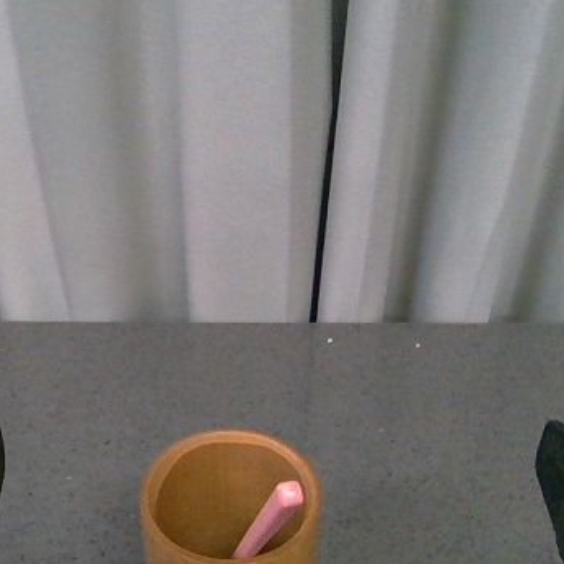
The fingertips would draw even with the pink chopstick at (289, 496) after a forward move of 6.5 cm.
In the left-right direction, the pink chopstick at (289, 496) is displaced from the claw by 1.8 cm to the right.
